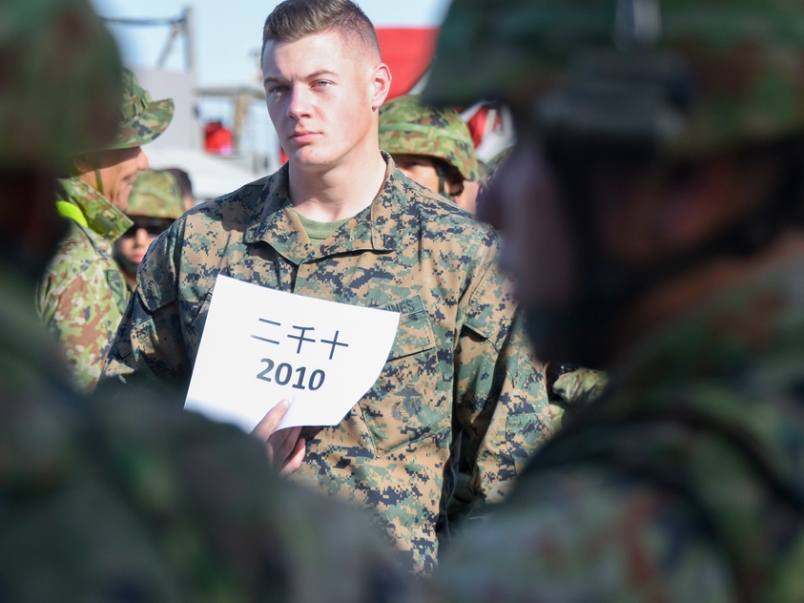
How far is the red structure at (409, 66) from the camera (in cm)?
733.6
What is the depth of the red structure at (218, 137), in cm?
2146.9
